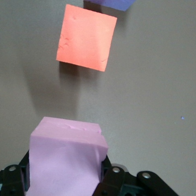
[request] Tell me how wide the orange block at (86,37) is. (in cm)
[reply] Roughly 5.9 cm.
